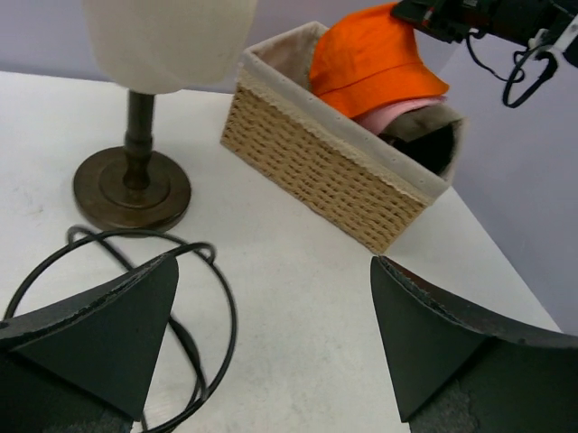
The left-right offset of the orange hat with respect to the end effector is 11 centimetres to the right.
Straight-line range from the fingertips to the woven wicker basket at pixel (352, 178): 41 centimetres.
The approach depth from the fingertips to the orange hat is about 41 centimetres.
